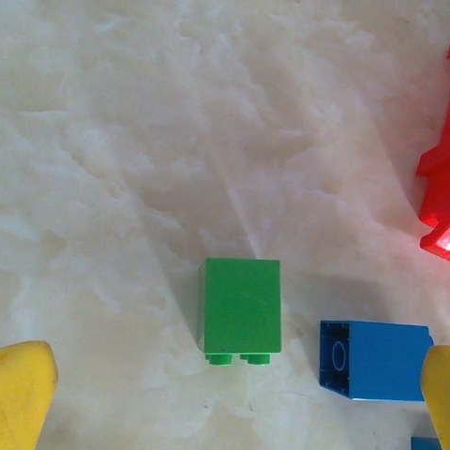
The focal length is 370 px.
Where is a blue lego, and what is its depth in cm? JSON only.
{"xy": [369, 360], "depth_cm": 15.5}
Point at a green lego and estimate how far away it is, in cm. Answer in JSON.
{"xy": [240, 295], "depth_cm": 15.1}
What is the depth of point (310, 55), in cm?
22.4
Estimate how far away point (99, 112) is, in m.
0.19
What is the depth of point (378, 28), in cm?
23.9
